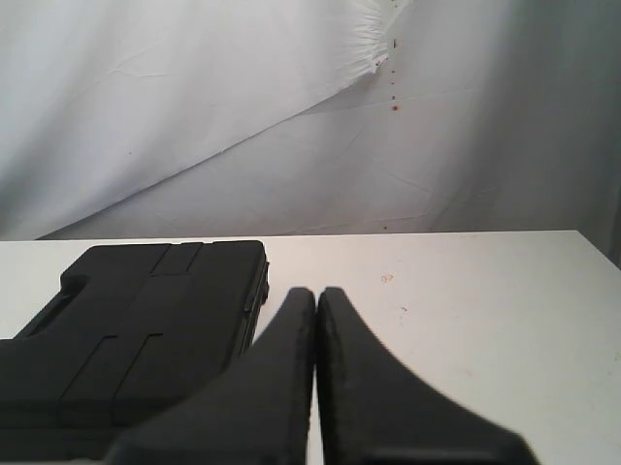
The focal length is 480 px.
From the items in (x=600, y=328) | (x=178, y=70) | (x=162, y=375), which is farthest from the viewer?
(x=178, y=70)

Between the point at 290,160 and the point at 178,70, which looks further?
the point at 290,160

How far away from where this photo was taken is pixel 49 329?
0.421 meters

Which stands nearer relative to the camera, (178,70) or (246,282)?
(246,282)

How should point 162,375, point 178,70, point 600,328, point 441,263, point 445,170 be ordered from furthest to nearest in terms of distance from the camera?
point 445,170 → point 178,70 → point 441,263 → point 600,328 → point 162,375

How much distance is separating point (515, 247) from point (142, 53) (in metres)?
0.705

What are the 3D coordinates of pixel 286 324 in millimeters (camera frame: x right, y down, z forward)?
(-5, 22, 95)

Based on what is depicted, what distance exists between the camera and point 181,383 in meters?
0.350

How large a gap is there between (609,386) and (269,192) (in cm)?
69.0

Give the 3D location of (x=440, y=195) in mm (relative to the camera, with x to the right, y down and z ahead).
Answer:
(266, -37, 975)

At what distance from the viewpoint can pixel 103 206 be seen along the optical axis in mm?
990

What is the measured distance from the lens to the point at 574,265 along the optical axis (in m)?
0.603

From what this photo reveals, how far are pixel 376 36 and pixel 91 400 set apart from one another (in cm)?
72.7

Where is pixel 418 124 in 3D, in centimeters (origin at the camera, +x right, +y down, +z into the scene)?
(20.9, -17.1, 91.9)

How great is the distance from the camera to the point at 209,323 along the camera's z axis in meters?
0.421

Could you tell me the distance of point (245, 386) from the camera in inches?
2.81

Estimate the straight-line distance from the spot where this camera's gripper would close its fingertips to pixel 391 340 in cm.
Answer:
38.4

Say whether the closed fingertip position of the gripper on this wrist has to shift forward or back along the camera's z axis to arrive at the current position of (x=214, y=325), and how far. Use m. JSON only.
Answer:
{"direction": "forward", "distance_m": 0.296}

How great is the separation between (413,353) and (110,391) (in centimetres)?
27.1

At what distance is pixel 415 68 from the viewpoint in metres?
0.879

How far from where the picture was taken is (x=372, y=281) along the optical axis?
23.16 inches

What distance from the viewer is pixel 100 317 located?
0.436 m

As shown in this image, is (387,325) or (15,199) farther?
(15,199)

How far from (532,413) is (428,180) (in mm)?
619

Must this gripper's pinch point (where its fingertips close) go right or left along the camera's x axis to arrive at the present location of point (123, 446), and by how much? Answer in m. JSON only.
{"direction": "left", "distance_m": 0.022}

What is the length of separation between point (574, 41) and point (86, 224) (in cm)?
100.6

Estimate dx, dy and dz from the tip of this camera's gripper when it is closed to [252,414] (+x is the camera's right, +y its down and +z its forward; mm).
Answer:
(-9, -8, -58)
